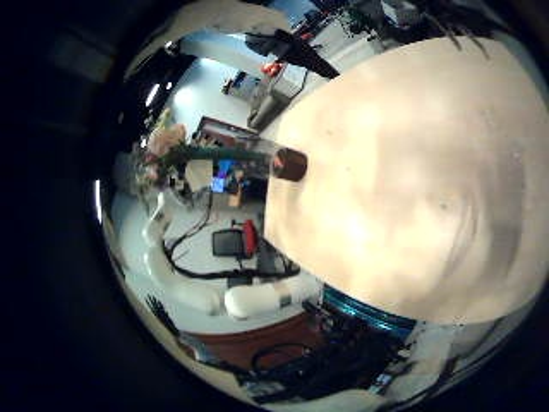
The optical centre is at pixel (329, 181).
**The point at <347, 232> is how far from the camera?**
Roughly 30.6 cm

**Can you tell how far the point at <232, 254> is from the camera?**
Roughly 142.7 cm

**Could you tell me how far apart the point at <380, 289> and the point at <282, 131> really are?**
Roughly 81.3 cm

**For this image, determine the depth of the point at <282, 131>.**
Roughly 69.6 cm

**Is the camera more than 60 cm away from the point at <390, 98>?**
No

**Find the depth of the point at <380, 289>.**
Roughly 21.8 cm

